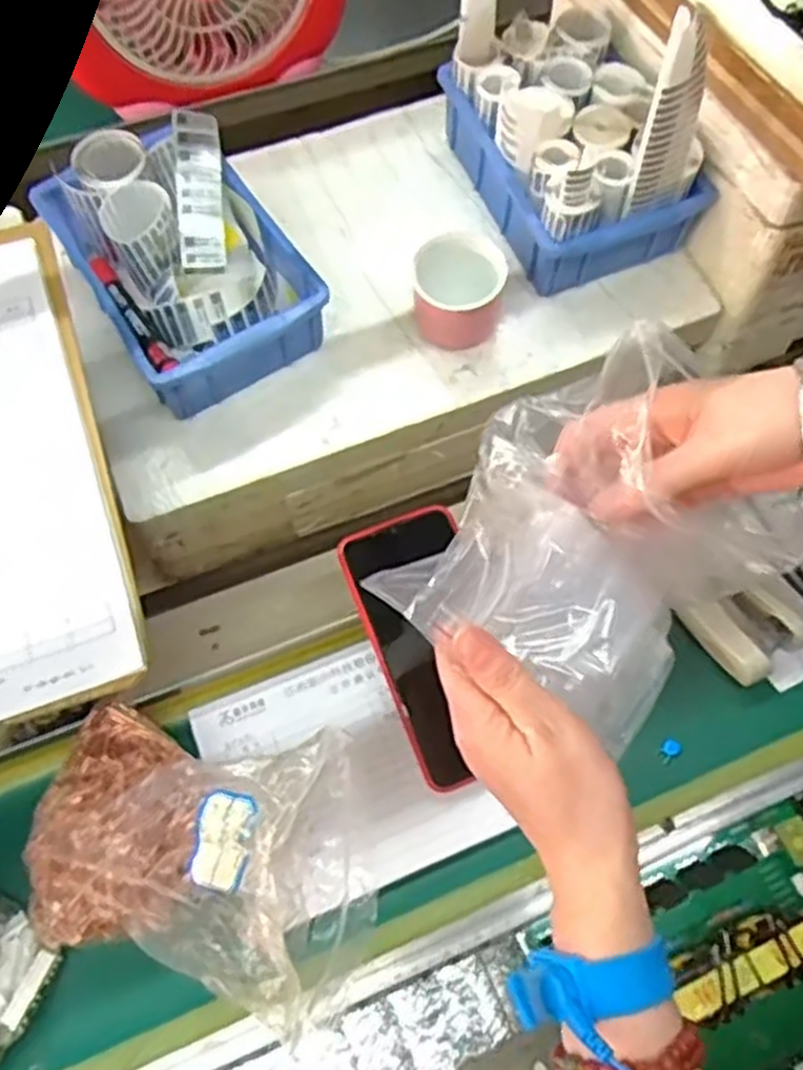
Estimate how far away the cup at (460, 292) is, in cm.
58.3
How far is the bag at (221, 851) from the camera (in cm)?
42.3
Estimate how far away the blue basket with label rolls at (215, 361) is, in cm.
56.7
